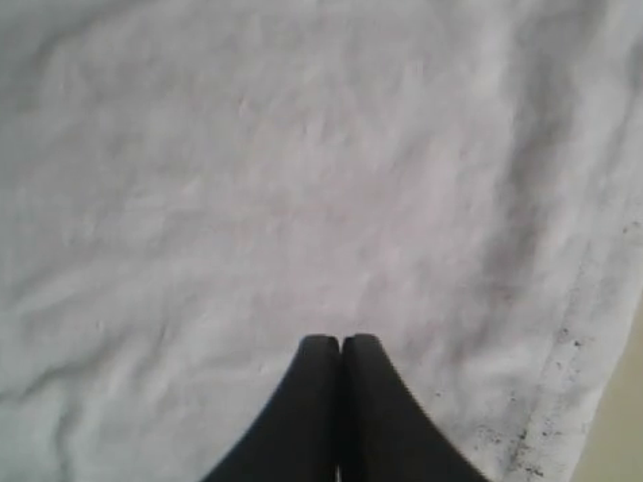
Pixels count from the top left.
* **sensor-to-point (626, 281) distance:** 22.2 cm.
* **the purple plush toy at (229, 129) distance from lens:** Not in frame.
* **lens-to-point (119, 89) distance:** 27.4 cm.
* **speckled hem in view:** Yes.
